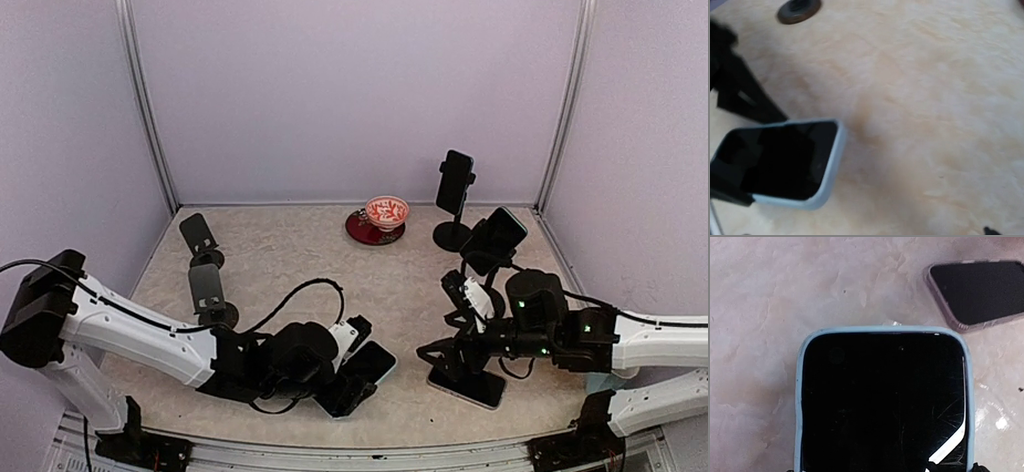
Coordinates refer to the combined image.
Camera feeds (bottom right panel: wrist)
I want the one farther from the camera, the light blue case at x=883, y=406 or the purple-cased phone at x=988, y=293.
the purple-cased phone
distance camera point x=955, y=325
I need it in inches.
7.9 inches
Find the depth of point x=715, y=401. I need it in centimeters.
16.3 centimeters
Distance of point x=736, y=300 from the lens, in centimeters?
20.5 centimeters
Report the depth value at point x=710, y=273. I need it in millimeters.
219 millimeters
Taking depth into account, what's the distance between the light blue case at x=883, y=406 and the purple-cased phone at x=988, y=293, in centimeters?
19.6 centimeters
